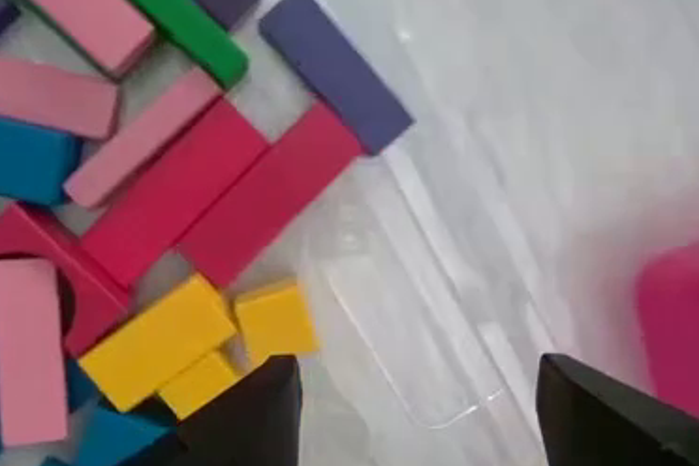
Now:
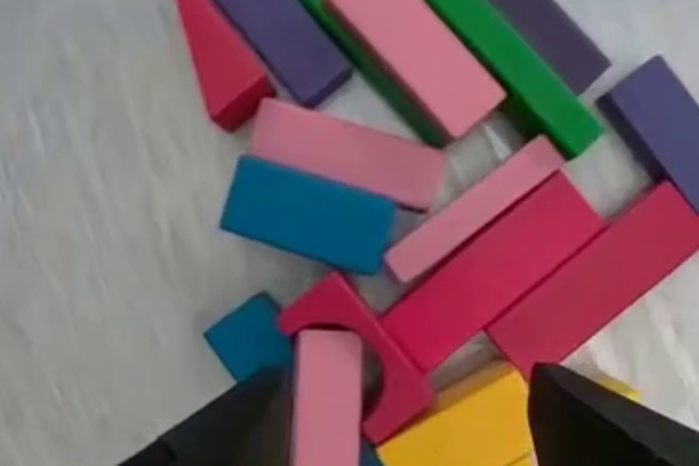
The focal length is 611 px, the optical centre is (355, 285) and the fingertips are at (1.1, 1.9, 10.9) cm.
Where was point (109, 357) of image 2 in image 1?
out of view
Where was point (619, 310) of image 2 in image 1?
[288, 220]
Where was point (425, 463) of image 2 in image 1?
[124, 367]
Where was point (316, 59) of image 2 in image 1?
out of view
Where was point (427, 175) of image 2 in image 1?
[100, 108]
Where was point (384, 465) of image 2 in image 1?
[87, 374]
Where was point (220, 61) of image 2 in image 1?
out of view
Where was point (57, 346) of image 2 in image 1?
out of view
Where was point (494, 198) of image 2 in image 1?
[162, 126]
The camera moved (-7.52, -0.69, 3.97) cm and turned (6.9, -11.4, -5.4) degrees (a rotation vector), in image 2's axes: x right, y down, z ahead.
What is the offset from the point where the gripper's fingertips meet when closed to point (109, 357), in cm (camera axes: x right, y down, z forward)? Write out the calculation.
Same point in image 1: out of view, so can't triangulate
Depth ≈ 25.9 cm
Right of the camera = (x - centre x) * depth / focal length = (109 - 355) * 25.9 / 611 = -10.4 cm
Down from the camera = (y - centre y) * depth / focal length = (357 - 285) * 25.9 / 611 = 3.1 cm
From the fingertips = (right, down, depth) - fingertips = (-10.4, 3.1, 25.9) - (1.1, 1.9, 10.9) = (-11.5, 1.2, 15.0) cm
Between the fingers? no
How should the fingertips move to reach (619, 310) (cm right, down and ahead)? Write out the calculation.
Same point in image 1: (288, 220)
Lens distortion: small
Without the rotation = (288, 220) rotated by (-6.9, 11.4, 5.4) degrees = (413, 294)
Shift in x = 413 - 619 = -206 px
Pixels from centre = 413 - 355 = 58 px
Depth = (focal length * move right - pixels from centre * move ahead) / shift = (611 * (-7.52) - 58 * 3.97) / (-206) = (-4594.72 - 230.26) / (-206) = -4824.98 / (-206) = 23.4 cm
Right of the camera = (x - centre x) * depth / focal length = (619 - 355) * 23.4 / 611 = 10.1 cm
Down from the camera = (y - centre y) * depth / focal length = (310 - 285) * 23.4 / 611 = 1.0 cm
From the fingertips = (right, down, depth) - fingertips = (10.1, 1.0, 23.4) - (1.1, 1.9, 10.9) = (9.0, -0.9, 12.5) cm
Between the fingers? no
